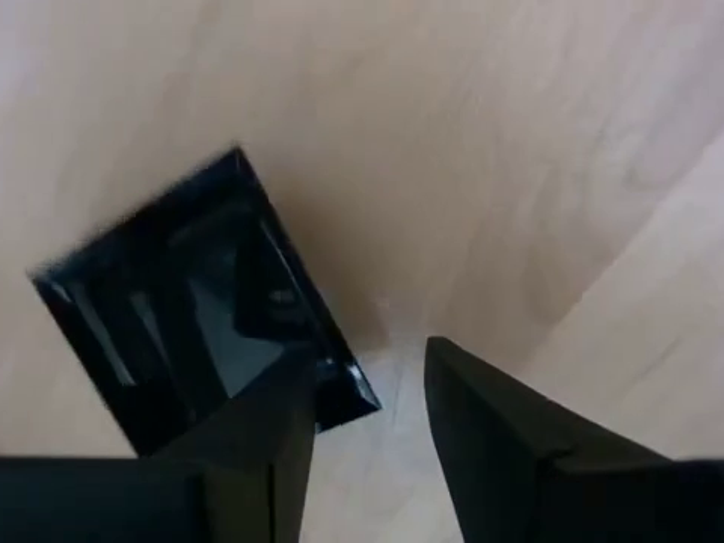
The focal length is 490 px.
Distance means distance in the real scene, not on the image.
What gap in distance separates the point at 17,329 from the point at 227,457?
0.107 metres

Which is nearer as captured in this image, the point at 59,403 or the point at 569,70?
the point at 569,70

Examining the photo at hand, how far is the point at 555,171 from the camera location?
0.334ft

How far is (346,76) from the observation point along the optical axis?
10.3cm

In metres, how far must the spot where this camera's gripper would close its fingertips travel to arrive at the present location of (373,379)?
0.009

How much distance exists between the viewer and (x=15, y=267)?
0.123m

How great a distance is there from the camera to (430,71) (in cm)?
10.1

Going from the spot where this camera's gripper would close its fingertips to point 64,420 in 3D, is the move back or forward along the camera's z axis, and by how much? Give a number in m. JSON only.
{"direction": "forward", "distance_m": 0.021}

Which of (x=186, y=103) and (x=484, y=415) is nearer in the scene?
(x=484, y=415)

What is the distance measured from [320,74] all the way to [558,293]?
0.069 m

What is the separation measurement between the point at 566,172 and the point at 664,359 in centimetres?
4.5

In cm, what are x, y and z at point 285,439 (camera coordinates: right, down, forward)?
(-1.0, 2.3, 6.5)

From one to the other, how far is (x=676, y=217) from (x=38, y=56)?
146 mm

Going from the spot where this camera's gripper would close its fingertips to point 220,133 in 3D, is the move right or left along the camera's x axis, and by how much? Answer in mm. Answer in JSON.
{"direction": "left", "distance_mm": 33}

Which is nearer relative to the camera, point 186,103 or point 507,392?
point 507,392

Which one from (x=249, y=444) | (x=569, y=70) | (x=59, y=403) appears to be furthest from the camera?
(x=59, y=403)

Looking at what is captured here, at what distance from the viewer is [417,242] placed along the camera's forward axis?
4.26 inches

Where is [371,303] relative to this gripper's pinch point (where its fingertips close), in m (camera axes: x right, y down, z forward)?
(0.001, -0.012, 0.003)

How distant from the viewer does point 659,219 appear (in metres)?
0.101

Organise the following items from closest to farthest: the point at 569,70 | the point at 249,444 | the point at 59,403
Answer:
the point at 249,444 < the point at 569,70 < the point at 59,403

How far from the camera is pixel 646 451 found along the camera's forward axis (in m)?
0.064

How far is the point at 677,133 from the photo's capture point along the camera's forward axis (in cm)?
9.8

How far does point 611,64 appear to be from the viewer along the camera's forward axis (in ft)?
0.317

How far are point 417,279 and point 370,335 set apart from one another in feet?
0.056

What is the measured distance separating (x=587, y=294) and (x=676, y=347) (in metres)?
0.021

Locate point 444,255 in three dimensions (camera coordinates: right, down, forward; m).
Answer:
(0.018, -0.003, 0.108)

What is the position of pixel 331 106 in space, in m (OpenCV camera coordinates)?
(-0.007, -0.035, 0.104)
